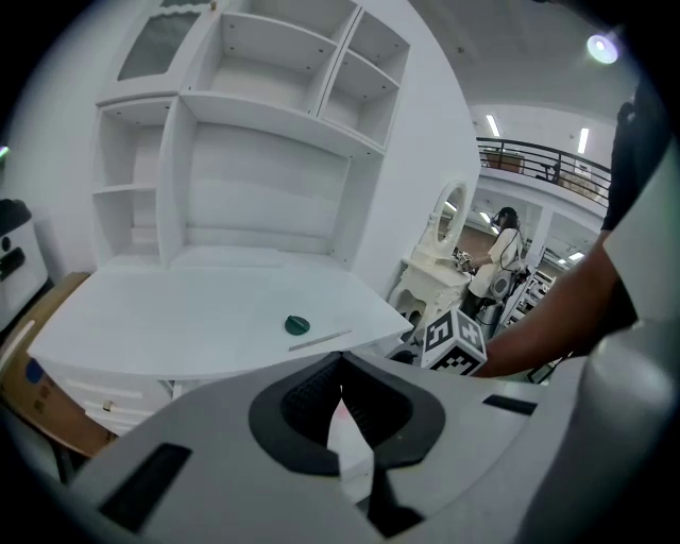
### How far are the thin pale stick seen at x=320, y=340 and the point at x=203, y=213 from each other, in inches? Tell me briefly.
Straight line: 26.8 inches.

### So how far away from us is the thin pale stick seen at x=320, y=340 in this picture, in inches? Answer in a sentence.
That's 12.6 inches.

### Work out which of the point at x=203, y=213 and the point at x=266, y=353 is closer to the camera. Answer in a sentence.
The point at x=266, y=353 is in front.

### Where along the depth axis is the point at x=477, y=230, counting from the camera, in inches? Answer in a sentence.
That's 179.0 inches.

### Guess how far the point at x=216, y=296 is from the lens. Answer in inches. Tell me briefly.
Close to 13.5 inches.

